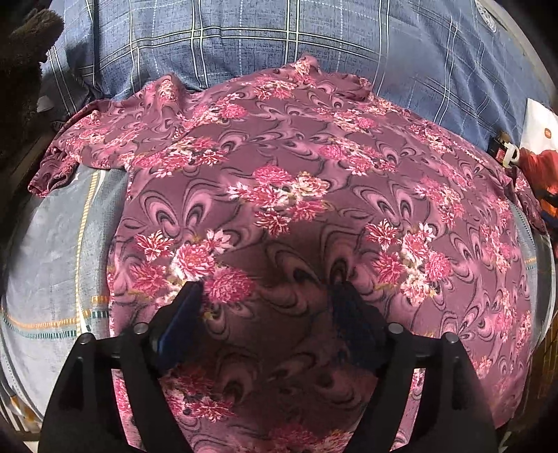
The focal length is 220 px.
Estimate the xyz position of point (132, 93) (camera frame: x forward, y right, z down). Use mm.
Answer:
(242, -223, -220)

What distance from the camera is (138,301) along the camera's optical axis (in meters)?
0.10

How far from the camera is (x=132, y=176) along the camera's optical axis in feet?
0.46

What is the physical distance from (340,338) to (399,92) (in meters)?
0.38

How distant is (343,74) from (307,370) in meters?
0.36

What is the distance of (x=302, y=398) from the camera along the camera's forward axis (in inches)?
3.18

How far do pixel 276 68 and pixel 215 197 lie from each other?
248mm

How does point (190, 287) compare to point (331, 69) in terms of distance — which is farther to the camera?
point (331, 69)

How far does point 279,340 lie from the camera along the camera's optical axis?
96mm

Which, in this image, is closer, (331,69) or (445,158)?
(445,158)

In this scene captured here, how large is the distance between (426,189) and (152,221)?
212 millimetres

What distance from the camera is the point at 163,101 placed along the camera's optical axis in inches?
7.80

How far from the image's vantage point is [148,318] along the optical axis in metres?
0.09

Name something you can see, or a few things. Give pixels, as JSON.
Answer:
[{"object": "bed", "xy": [52, 251]}]

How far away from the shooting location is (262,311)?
102 millimetres

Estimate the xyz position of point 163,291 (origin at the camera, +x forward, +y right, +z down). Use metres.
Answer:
(0.102, -0.057, 0.033)

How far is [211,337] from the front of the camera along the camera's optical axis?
9.4cm

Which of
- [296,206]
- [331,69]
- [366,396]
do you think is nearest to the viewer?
[366,396]
